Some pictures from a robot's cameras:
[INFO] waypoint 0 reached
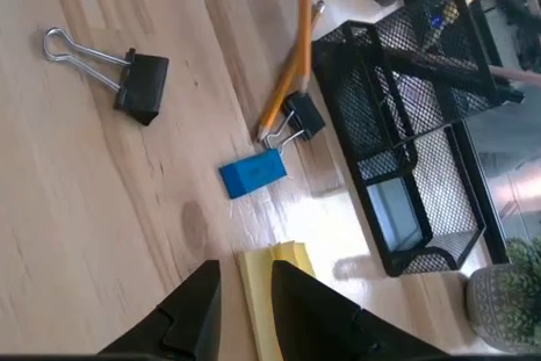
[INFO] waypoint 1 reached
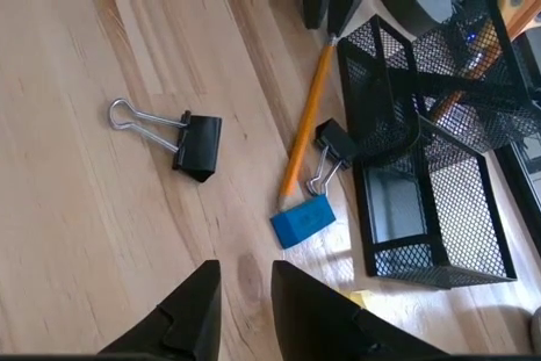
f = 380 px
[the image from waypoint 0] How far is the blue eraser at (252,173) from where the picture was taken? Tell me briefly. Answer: It's 22.0 cm away.
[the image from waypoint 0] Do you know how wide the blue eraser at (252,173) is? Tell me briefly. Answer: Maybe 2.0 cm.
